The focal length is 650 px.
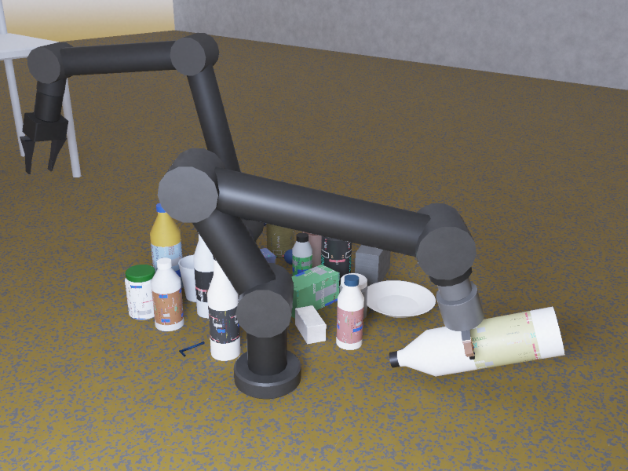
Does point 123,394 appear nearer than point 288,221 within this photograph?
No

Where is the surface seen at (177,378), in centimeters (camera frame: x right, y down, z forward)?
(-26.1, 27.4, 125.1)

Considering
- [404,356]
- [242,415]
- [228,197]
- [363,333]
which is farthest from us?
[363,333]

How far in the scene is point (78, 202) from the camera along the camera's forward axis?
2.099 metres

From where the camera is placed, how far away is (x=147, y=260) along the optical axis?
1.721m

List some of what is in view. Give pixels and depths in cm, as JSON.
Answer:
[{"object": "block", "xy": [310, 324], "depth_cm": 135.6}, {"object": "bottle", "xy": [167, 297], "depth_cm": 137.2}, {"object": "plate", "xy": [399, 298], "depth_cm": 153.8}]

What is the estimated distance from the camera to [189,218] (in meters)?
1.062

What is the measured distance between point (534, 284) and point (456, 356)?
531mm

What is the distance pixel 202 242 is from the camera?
1398mm

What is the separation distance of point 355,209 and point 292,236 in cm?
67.5

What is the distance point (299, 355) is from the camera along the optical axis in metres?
1.325

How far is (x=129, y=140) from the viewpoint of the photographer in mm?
2783

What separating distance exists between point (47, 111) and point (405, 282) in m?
0.947

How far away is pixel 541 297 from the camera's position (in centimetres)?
155.6

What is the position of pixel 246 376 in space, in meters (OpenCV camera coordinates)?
(-0.124, 0.259, 1.202)

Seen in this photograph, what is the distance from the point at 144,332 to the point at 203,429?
0.351m

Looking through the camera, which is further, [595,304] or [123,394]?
[595,304]

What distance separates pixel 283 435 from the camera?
1.109 m
